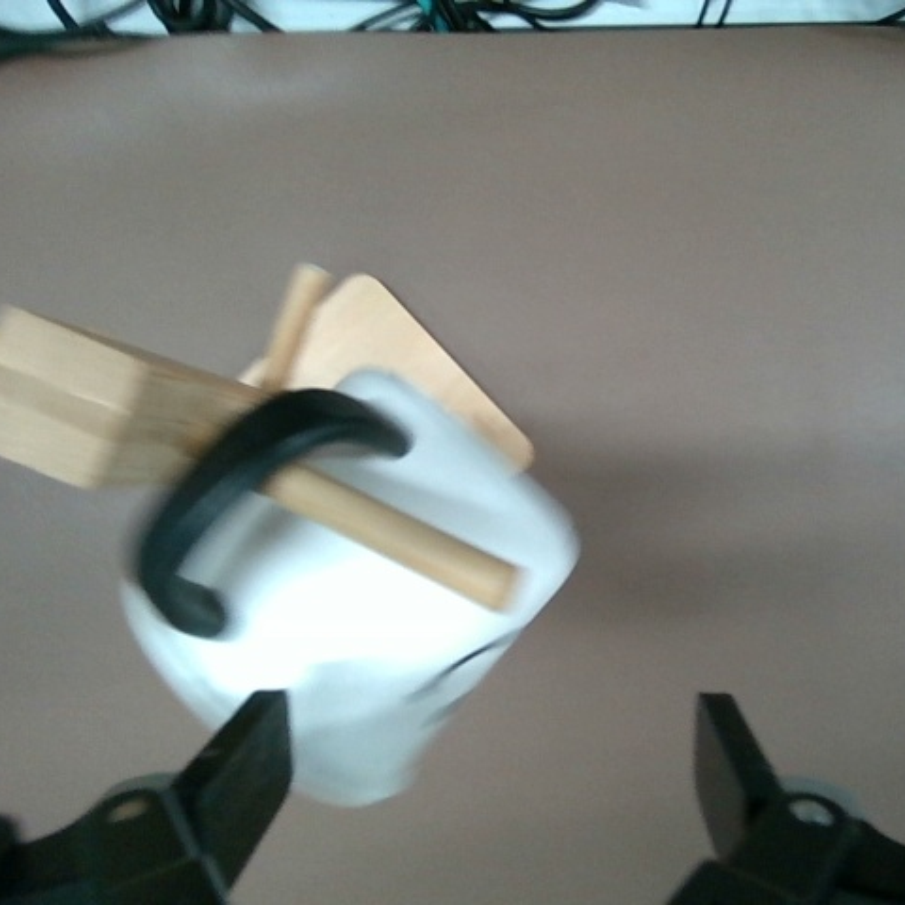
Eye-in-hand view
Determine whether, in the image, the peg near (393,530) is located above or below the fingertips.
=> above
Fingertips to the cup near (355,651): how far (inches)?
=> 1.6
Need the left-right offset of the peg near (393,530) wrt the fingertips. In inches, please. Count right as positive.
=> -0.7
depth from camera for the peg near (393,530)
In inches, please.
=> 5.7
